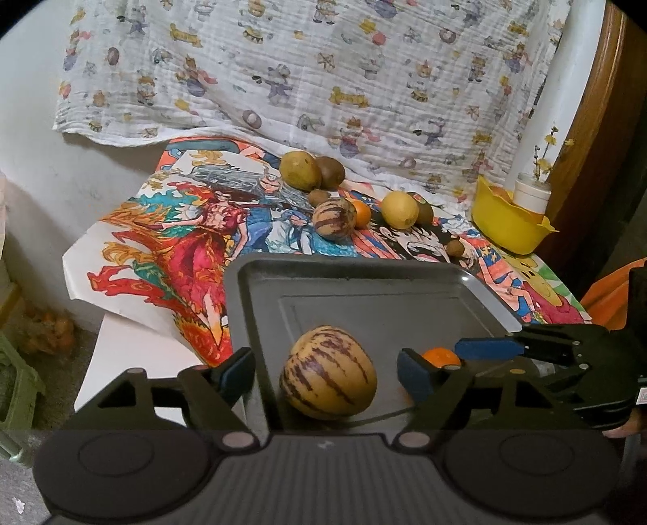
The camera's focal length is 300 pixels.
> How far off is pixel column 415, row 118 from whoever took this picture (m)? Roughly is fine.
0.50 metres
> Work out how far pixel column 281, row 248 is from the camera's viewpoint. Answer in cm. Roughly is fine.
30 centimetres
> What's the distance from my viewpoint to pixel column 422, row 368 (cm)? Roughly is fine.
12 centimetres
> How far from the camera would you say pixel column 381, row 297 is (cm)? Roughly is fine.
29 centimetres
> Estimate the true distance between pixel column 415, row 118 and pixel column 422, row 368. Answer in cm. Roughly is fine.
53 centimetres
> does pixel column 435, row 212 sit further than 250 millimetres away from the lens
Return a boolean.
True
